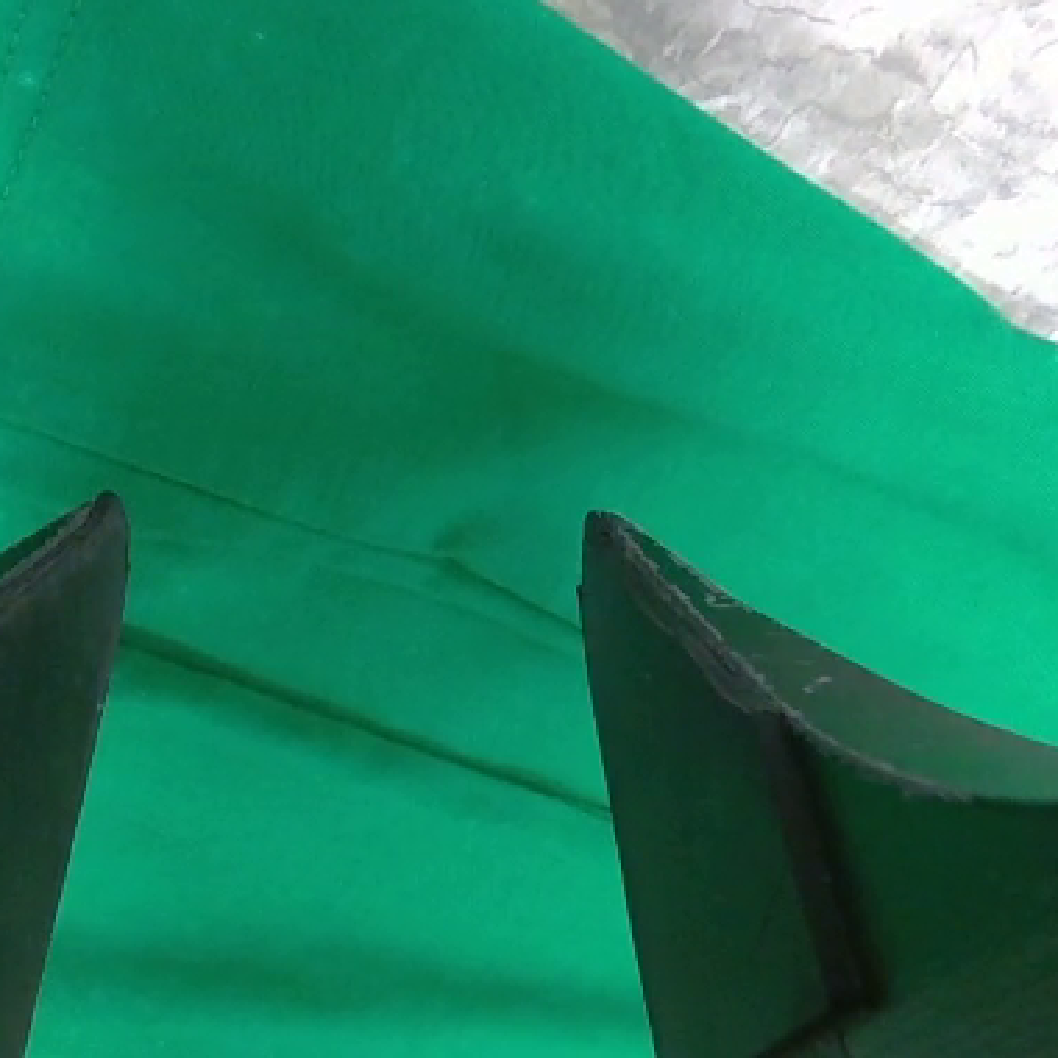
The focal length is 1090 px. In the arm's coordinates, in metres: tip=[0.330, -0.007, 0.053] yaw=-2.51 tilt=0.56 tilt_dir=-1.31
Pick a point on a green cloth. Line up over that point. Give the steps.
Green cloth: pixel (171, 185)
Spot straight below the gripper: (308, 422)
Offset right in the picture: about -0.020 m
Offset up in the picture: about 0.041 m
Picture right, in the arm's axes = (cos(yaw), sin(yaw)) = (cos(-2.51), sin(-2.51)) = (-0.807, -0.590)
Picture up, in the arm's axes = (-sin(yaw), cos(yaw)) = (0.590, -0.807)
Move = offset right * picture right + offset up * picture up = -0.020 * (-0.807, -0.590) + 0.041 * (0.590, -0.807) = (0.040, -0.021) m
Goal = tip + move = (0.330, -0.007) + (0.040, -0.021) = (0.370, -0.028) m
Distance to move = sqrt(0.040^2 + (-0.021)^2) = 0.045 m
Lined up before moving (within 0.02 m)? 0.045 >= 0.02, so no
